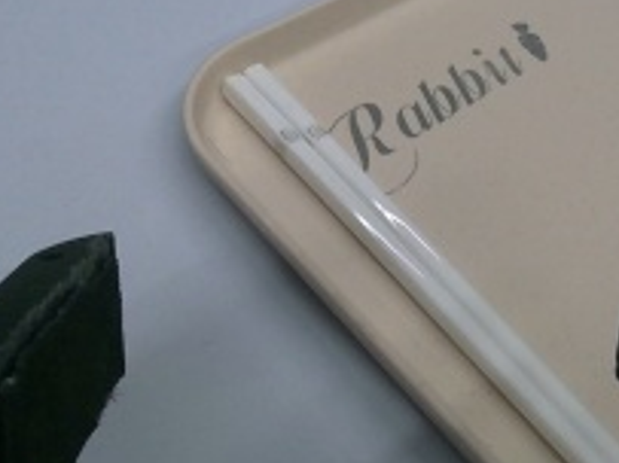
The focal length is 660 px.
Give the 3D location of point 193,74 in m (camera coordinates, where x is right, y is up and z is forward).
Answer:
(-0.039, 0.053, 0.224)

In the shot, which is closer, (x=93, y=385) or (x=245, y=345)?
(x=93, y=385)

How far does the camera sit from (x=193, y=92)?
20.1 cm

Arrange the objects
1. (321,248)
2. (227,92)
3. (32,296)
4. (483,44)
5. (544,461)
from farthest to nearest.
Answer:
(483,44) > (227,92) > (321,248) > (544,461) > (32,296)

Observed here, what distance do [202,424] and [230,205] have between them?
0.211 ft

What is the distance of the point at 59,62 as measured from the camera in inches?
8.87

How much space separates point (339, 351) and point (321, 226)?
38 millimetres

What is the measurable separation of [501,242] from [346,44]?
0.09 m

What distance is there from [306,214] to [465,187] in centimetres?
4.9

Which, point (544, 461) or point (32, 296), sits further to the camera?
point (544, 461)

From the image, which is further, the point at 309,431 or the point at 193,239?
the point at 193,239

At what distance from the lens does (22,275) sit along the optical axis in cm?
8.2

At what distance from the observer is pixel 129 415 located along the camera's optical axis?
158mm

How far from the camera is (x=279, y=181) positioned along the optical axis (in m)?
0.20

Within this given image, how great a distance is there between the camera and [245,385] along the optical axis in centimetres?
16.2

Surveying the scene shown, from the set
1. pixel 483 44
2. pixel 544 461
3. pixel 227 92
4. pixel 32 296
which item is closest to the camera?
pixel 32 296

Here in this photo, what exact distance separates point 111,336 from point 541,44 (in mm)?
200

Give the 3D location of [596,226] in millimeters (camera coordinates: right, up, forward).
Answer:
(84, 1, 192)

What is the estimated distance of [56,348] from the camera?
0.08 metres

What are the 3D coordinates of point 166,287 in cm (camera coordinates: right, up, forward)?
(-3.8, -1.5, 17.6)

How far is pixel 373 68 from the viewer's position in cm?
22.6

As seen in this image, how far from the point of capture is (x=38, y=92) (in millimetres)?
217

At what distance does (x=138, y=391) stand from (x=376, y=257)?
7.2cm
